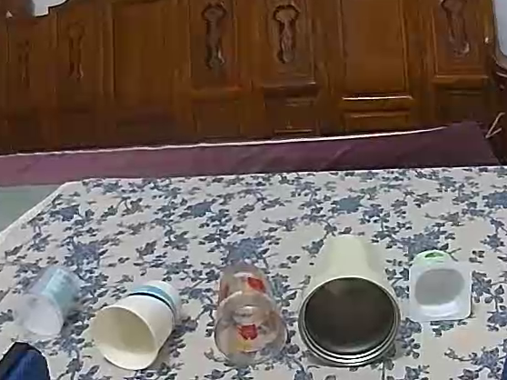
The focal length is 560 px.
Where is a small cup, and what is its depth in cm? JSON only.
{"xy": [440, 285], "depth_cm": 53.0}
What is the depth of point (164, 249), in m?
0.747
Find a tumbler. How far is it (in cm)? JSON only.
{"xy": [352, 303], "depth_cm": 49.6}
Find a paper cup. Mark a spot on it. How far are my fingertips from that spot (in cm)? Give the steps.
Where the fingertips would meet: pixel (279, 349), depth ≈ 12.9 cm
Paper cup: pixel (138, 324), depth ≈ 49.8 cm
Ahead = object depth - fingertip depth = 49.8 - 12.9 = 36.9 cm
Right of the fingertips ≈ -12.7 cm
Down from the fingertips ≈ 8.3 cm
Distance = √(ahead² + right² + down²) = √(36.9² + (-12.7)² + 8.3²) = 39.9 cm
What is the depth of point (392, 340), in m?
0.480
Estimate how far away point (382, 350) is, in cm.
48.4
